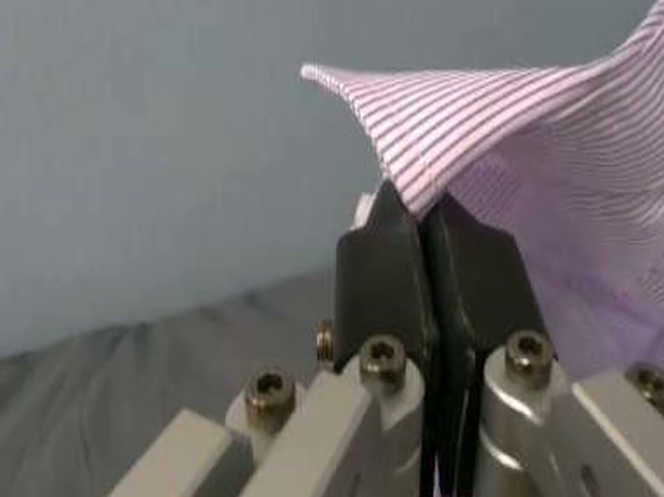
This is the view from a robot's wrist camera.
**What's the straight distance from the spot at <104, 300> over to the collar at <460, 106>?**
About 56.0 cm.

**what is distance of the collar at <460, 106> to the camera**
About 12.6 cm.

**What depth does the camera see the spot at <630, 167> at?**
About 14.4 cm.

**distance camera the spot at <137, 364>**
About 54.6 cm.

**Please give distance of the spot at <321, 437> from the spot at <66, 179>.**
About 54.6 cm.

**Please determine how far apart the spot at <420, 284> and the spot at <137, 364> are.**
About 48.6 cm.

